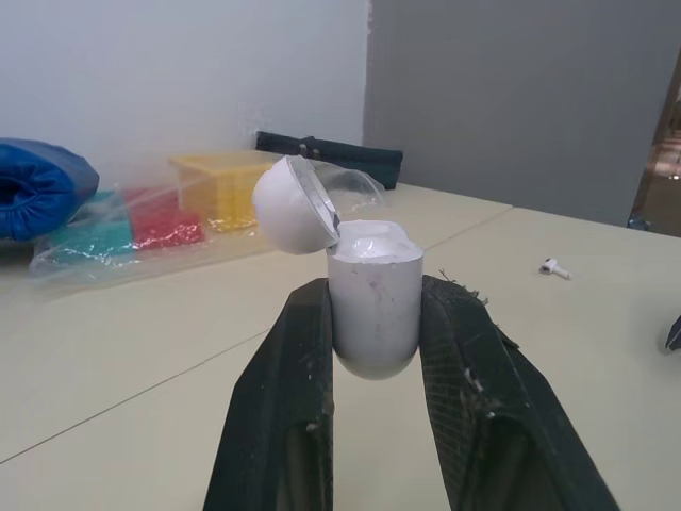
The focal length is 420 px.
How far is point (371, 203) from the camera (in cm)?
62.4
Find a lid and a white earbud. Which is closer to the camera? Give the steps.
Lid: pixel (296, 215), depth ≈ 8.1 cm
White earbud: pixel (549, 266), depth ≈ 40.5 cm
Comparison: 8.1 < 40.5
Answer: lid
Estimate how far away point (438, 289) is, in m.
0.084
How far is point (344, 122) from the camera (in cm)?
88.9
